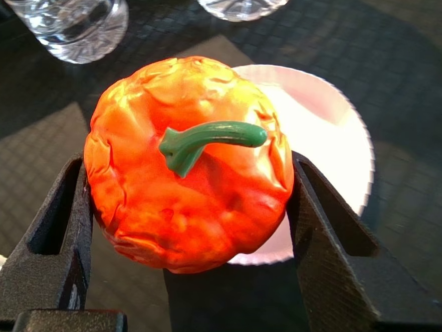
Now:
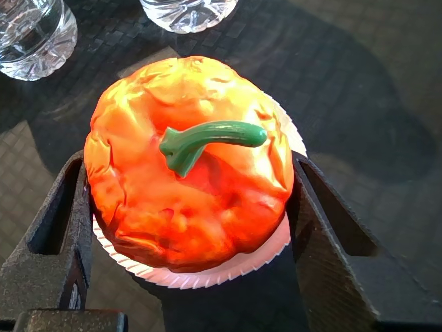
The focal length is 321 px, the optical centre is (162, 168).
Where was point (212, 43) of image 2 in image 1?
[265, 31]
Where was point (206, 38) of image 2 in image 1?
[260, 26]
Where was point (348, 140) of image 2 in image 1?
[407, 128]
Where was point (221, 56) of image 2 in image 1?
[274, 45]
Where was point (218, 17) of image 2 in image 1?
[271, 6]
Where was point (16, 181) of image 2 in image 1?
[68, 159]
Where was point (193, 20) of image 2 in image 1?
[246, 8]
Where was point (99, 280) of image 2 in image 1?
hidden
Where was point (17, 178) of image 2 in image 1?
[69, 157]
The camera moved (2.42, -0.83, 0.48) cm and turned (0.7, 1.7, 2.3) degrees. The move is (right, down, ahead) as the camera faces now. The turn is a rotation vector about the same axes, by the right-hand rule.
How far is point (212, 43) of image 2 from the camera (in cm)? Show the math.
Same point in image 1: (265, 31)
Lens distortion: small
Corrected for the turn = (265, 31) rotated by (-0.7, -1.7, -2.3) degrees = (249, 33)
Parallax in x = 249 - 212 = 37 px
Pixels from centre = 249 - 162 = 87 px
Depth = (focal length * move right - pixels from centre * move ahead) / parallax = (321 * 2.42 - 87 * 0.48) / 37 = (776.82 - 41.76) / 37 = 735.06 / 37 = 19.9 cm
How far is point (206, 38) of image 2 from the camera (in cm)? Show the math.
Same point in image 1: (260, 26)
Lens distortion: small
Corrected for the turn = (260, 26) rotated by (-0.7, -1.7, -2.3) degrees = (244, 28)
Parallax in x = 244 - 206 = 38 px
Pixels from centre = 244 - 162 = 82 px
Depth = (focal length * move right - pixels from centre * move ahead) / parallax = (321 * 2.42 - 82 * 0.48) / 38 = (776.82 - 39.36) / 38 = 737.46 / 38 = 19.4 cm
